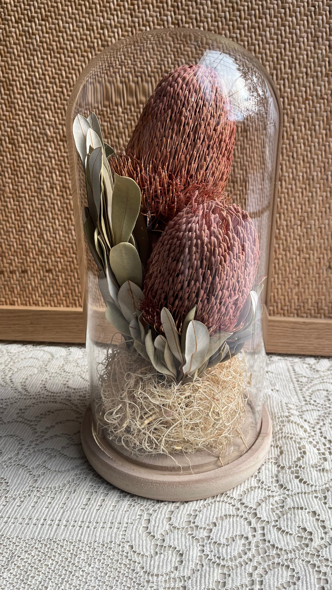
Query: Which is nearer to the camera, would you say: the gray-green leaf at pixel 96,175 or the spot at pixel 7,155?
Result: The gray-green leaf at pixel 96,175.
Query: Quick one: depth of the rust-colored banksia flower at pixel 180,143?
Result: 40.9 cm.
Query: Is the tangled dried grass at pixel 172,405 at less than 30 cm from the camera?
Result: No.
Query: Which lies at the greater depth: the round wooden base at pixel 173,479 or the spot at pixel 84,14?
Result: The spot at pixel 84,14.
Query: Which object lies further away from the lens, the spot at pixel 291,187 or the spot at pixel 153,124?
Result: The spot at pixel 291,187.
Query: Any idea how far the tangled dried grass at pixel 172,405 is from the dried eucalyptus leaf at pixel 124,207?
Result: 12.4 cm.
